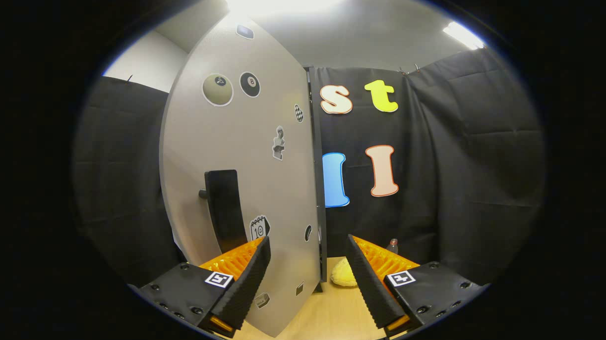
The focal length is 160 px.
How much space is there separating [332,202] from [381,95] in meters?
0.783

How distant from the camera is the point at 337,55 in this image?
883 millimetres

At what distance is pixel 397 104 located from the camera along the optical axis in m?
0.793

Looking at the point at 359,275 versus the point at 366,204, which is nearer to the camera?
the point at 359,275

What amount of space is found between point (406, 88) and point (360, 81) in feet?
1.070

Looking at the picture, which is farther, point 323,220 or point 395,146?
point 395,146

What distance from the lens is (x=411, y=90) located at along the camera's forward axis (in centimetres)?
77.2

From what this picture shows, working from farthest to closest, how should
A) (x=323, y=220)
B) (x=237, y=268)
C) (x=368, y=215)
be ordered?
(x=368, y=215), (x=323, y=220), (x=237, y=268)

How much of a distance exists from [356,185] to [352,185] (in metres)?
0.021

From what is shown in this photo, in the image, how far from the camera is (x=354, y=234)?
2.575 ft

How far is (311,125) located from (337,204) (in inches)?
20.83

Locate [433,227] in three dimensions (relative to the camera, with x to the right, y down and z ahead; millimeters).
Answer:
(774, 392, 676)

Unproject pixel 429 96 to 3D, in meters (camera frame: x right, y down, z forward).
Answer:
(0.789, -0.548, 0.685)

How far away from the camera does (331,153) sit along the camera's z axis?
82.0 centimetres

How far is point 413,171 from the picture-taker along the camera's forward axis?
752 mm

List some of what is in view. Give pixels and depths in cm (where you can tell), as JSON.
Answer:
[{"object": "light wooden tabletop", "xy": [331, 312]}, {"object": "small bottle", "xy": [393, 245], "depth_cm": 49.4}, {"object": "black cloth wall", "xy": [460, 164]}, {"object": "dark upright handle", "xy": [224, 208]}, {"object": "shoe cabinet door", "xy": [236, 164]}]

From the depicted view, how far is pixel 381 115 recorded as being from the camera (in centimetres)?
80.6

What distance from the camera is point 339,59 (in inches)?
34.57
